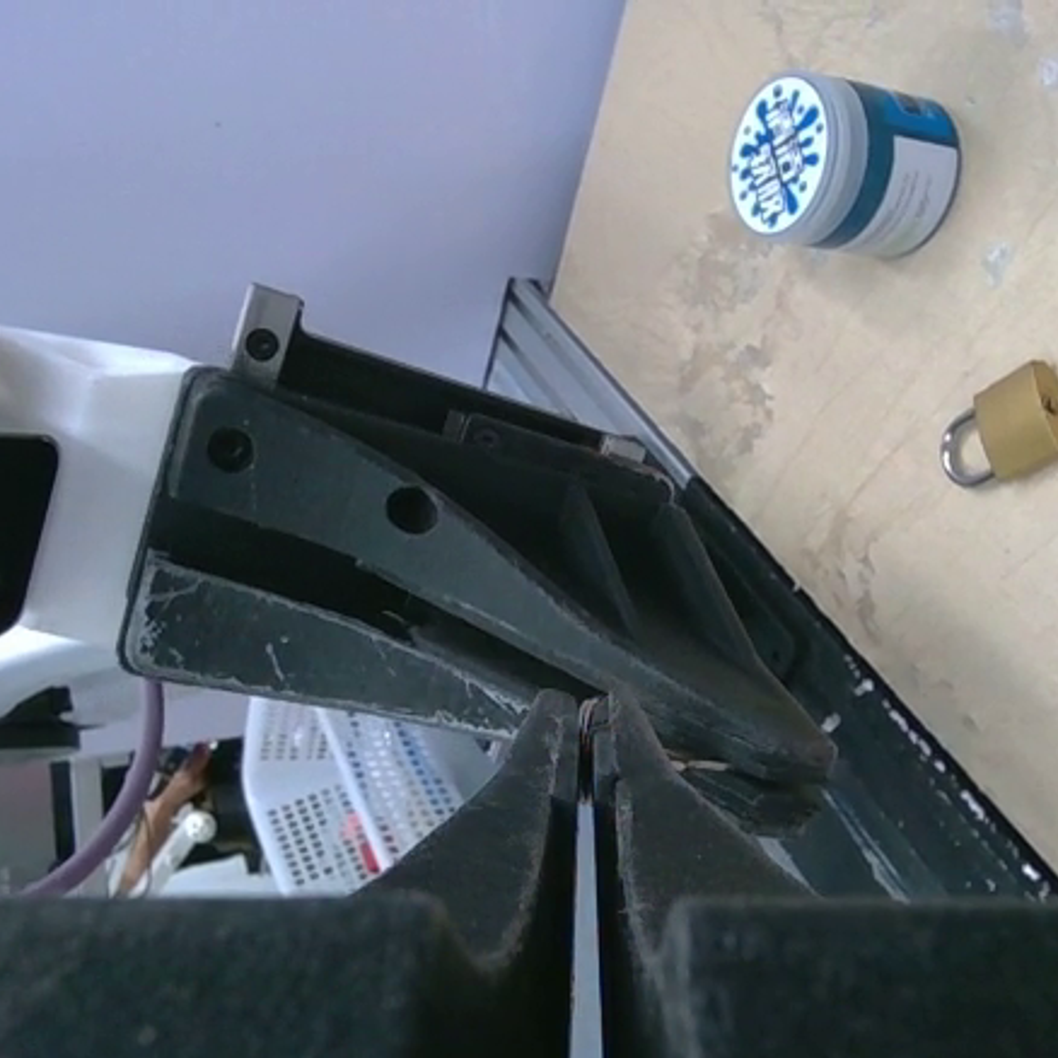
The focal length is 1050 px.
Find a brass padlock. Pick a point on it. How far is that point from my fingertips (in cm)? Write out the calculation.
Where the fingertips would meet: pixel (587, 704), depth ≈ 15.0 cm
Brass padlock: pixel (1018, 411), depth ≈ 39.1 cm
Forward = object depth - fingertip depth = 39.1 - 15.0 = 24.1 cm
Right of the fingertips ≈ 15.8 cm
Down from the fingertips ≈ -8.4 cm
Total distance = √(forward² + right² + down²) = √(24.1² + 15.8² + (-8.4)²) = 30.0 cm
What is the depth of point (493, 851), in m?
0.086
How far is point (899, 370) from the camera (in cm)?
45.9
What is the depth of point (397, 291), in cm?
72.6
